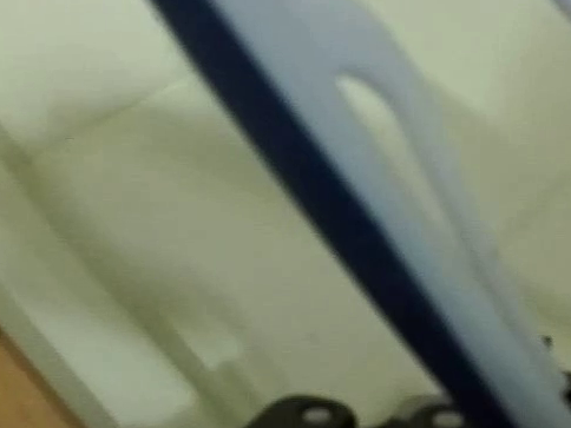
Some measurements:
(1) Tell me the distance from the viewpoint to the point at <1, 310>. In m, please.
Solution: approx. 0.160 meters
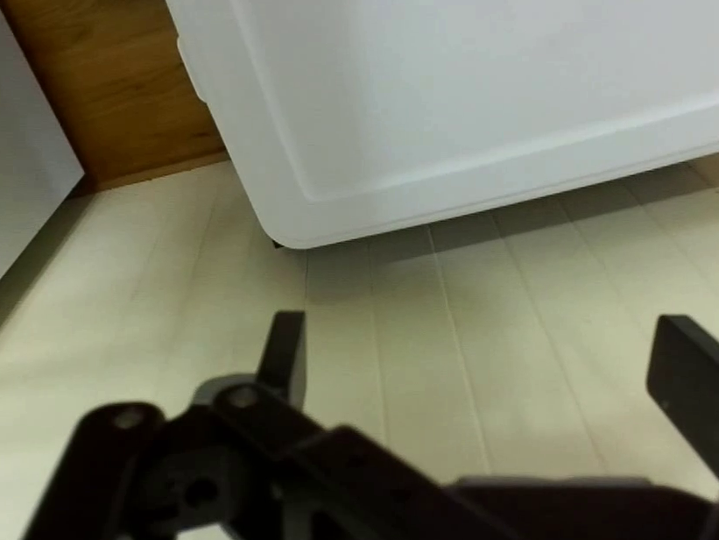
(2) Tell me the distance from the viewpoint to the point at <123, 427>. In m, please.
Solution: approx. 0.107 meters
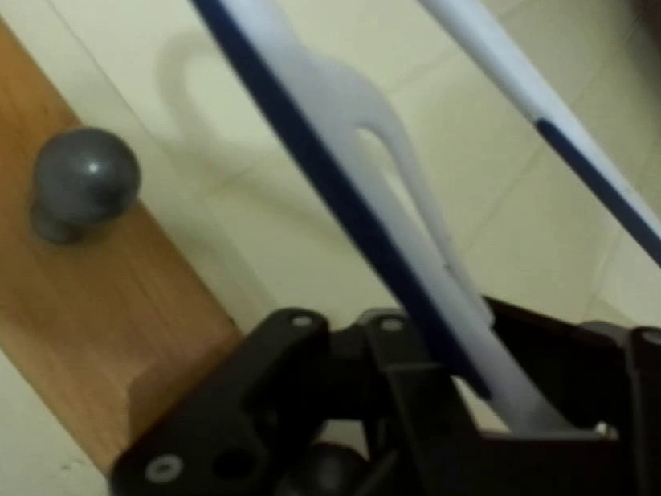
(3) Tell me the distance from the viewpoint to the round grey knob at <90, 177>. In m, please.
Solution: approx. 0.113 meters
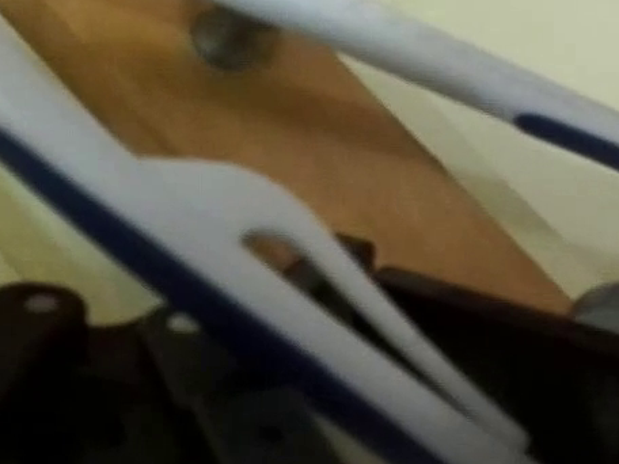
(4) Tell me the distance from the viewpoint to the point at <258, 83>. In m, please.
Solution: approx. 0.183 meters
